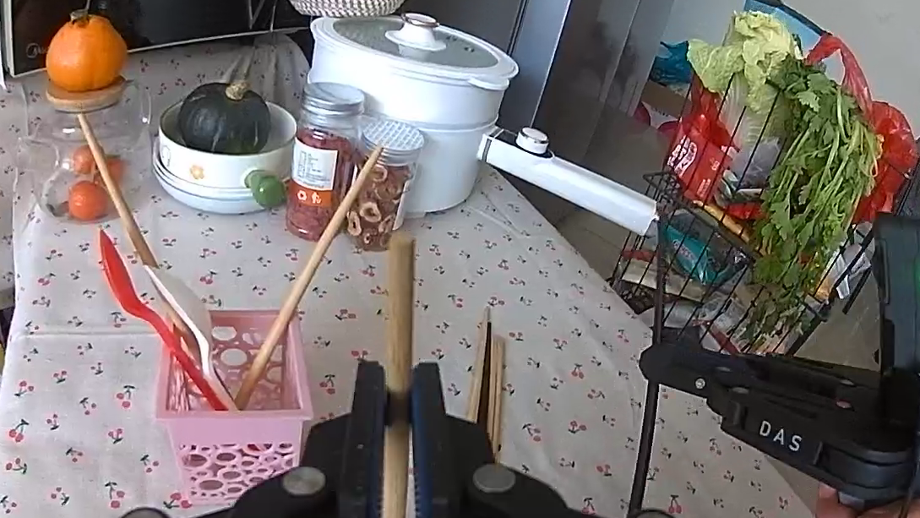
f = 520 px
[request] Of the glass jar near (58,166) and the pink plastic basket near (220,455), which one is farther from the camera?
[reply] the glass jar
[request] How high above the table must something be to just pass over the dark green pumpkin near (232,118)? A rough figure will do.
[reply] about 11 cm
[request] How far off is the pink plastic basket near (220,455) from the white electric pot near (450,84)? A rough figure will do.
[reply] about 38 cm
